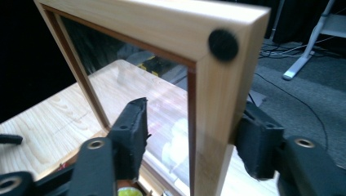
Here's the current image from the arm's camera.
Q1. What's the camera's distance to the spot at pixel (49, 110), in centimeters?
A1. About 48.2 centimeters.

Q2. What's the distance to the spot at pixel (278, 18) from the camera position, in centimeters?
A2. Approximately 171.6 centimeters.

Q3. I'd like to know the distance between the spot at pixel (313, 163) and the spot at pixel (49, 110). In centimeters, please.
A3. My estimate is 57.1 centimeters.

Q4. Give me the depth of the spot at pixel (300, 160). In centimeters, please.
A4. I'd estimate 5.8 centimeters.

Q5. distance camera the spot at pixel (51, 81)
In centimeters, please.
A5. 111.9 centimeters.

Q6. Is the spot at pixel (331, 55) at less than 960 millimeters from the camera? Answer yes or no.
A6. no

